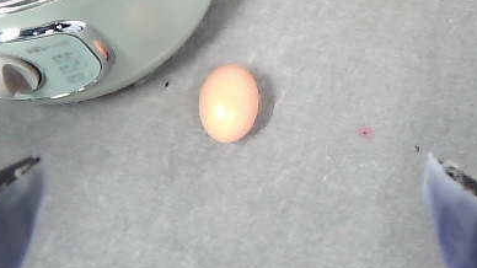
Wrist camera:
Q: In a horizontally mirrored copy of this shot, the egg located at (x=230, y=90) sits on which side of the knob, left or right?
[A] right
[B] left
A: B
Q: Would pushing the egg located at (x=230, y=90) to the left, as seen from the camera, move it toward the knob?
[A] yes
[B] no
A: A
